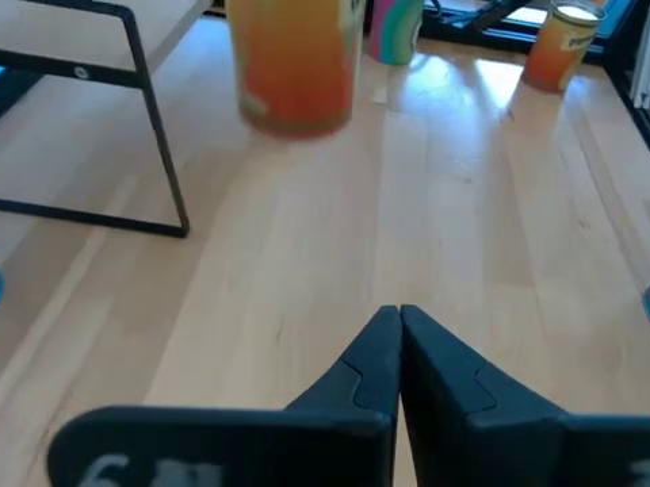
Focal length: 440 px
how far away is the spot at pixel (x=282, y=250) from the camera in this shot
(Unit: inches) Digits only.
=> 14.7
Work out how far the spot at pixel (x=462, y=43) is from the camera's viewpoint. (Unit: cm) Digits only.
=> 64.3
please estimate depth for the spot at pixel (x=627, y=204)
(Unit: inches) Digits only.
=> 17.3
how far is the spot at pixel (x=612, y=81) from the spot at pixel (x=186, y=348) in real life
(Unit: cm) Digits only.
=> 67.9
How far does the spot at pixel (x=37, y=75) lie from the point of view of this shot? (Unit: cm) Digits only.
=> 50.0
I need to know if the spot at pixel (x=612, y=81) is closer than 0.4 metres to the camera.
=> No.
